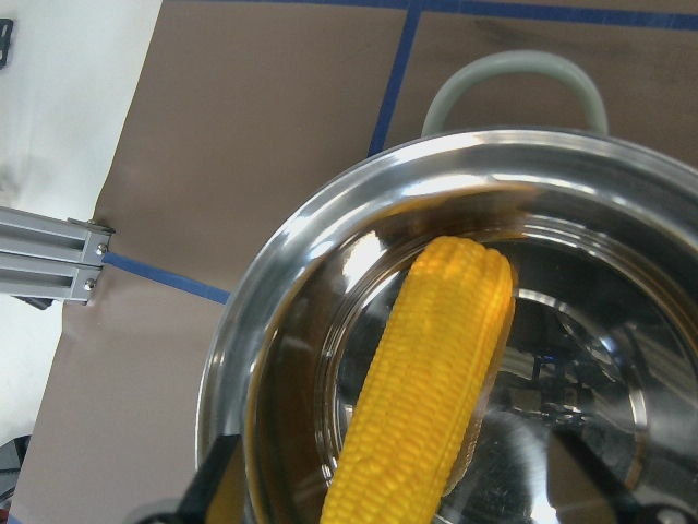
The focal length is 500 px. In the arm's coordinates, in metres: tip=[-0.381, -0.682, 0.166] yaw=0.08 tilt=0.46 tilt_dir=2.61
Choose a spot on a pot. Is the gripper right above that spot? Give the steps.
Pot: pixel (590, 213)
Where the gripper would land: (437, 415)
Offset right in the image ≈ 0.067 m
Offset up in the image ≈ 0.082 m
Image right, in the arm's axes = (cos(yaw), sin(yaw)) = (cos(0.08), sin(0.08)) = (0.997, 0.080)
Image up, in the arm's axes = (-sin(yaw), cos(yaw)) = (-0.080, 0.997)
Move = offset right · image right + offset up · image up = 0.067 · (0.997, 0.080) + 0.082 · (-0.080, 0.997) = (0.060, 0.087) m
New position = tip + move = (-0.381, -0.682) + (0.060, 0.087) = (-0.321, -0.595) m
Length of the move = √(0.060² + 0.087²) = 0.106 m
Lined up (within 0.02 m)? 0.106 ≥ 0.02, so no
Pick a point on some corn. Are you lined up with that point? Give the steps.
Corn: pixel (447, 322)
Where the gripper would land: (437, 415)
Offset right in the image ≈ 0.005 m
Offset up in the image ≈ 0.041 m
Image right, in the arm's axes = (cos(yaw), sin(yaw)) = (cos(0.08), sin(0.08)) = (0.997, 0.080)
Image up, in the arm's axes = (-sin(yaw), cos(yaw)) = (-0.080, 0.997)
Move = offset right · image right + offset up · image up = 0.005 · (0.997, 0.080) + 0.041 · (-0.080, 0.997) = (0.002, 0.041) m
New position = tip + move = (-0.381, -0.682) + (0.002, 0.041) = (-0.379, -0.641) m
Length of the move = √(0.002² + 0.041²) = 0.041 m
Lined up (within 0.02 m)? 0.041 ≥ 0.02, so no
